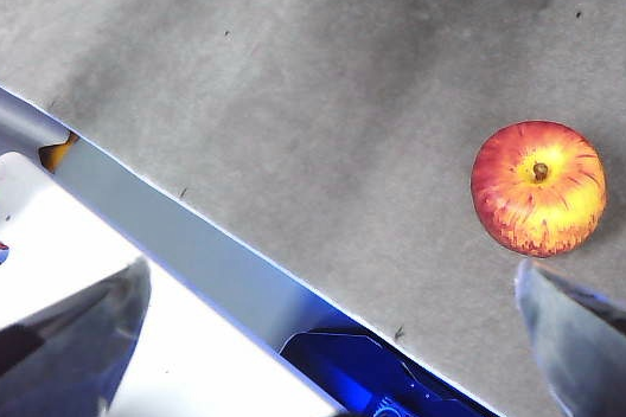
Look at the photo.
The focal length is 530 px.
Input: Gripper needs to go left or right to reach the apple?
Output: right
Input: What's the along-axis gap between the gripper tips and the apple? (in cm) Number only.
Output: 14.6
